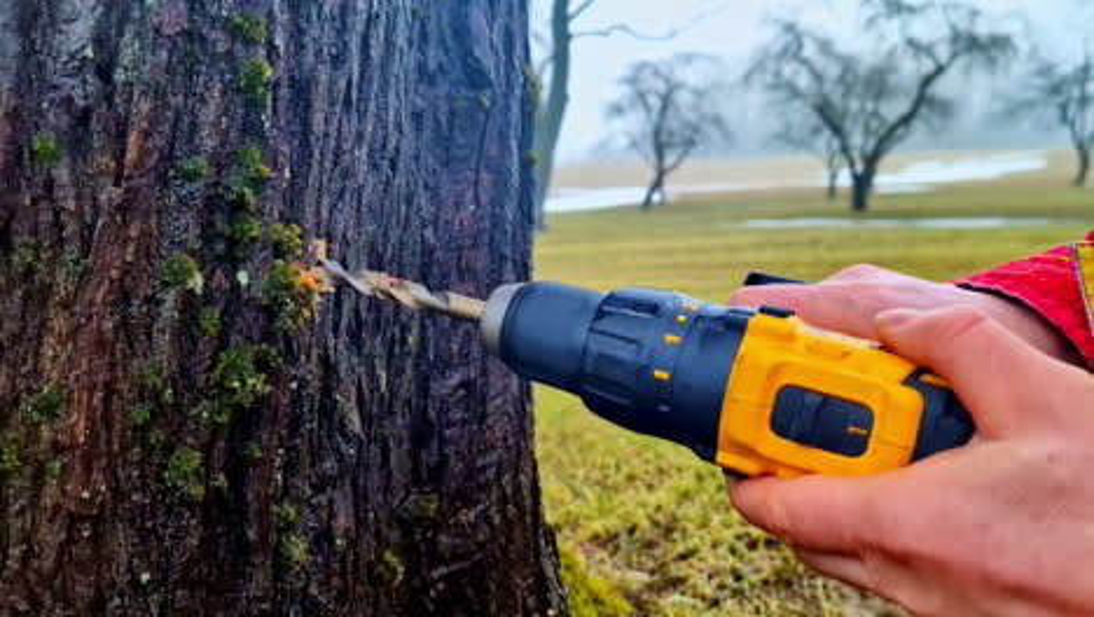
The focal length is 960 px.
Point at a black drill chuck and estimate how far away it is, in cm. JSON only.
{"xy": [622, 354], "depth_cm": 30.7}
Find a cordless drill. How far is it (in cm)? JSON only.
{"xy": [711, 372], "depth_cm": 29.5}
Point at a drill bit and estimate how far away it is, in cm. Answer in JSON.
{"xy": [405, 293], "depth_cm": 35.8}
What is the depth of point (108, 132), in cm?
30.2
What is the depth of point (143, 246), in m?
0.307
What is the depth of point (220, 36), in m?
0.312
